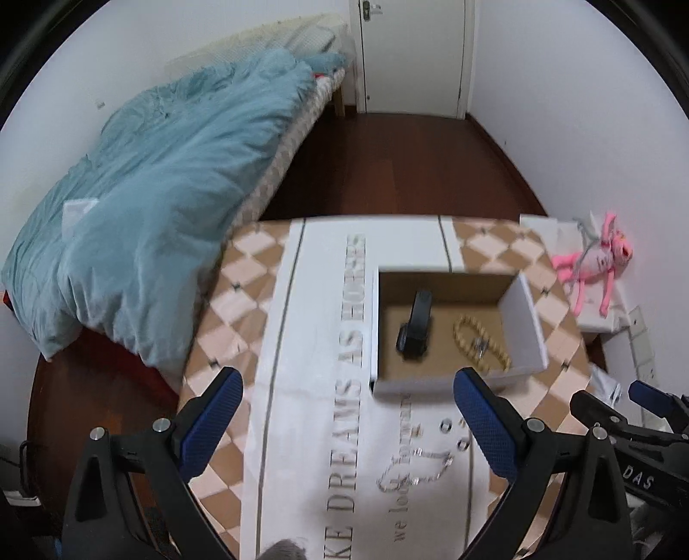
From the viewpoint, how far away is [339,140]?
153.6 cm

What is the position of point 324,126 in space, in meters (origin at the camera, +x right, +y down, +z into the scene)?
(-0.164, -1.239, 1.693)

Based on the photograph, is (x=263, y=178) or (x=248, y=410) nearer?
(x=248, y=410)

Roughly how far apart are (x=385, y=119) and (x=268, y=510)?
7.384 feet

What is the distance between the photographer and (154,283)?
0.264 meters

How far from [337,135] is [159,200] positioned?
1.623m

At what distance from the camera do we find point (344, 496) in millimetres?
212

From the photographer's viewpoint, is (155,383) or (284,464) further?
(155,383)

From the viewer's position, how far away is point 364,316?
0.328 m

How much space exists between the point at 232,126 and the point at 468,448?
0.702 meters

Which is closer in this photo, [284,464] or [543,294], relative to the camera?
[284,464]

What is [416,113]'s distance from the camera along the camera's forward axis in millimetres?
1802

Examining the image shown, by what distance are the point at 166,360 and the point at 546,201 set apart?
1.452 m

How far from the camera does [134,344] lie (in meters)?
0.257

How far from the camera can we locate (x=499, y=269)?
0.352 m

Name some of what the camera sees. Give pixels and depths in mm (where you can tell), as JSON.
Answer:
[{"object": "blue duvet", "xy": [151, 207], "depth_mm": 272}, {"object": "thin silver chain", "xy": [416, 470]}]

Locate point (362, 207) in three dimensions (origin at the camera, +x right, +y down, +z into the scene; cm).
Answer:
(7.2, -37.8, 112.8)

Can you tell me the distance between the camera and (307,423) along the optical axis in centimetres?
26.0
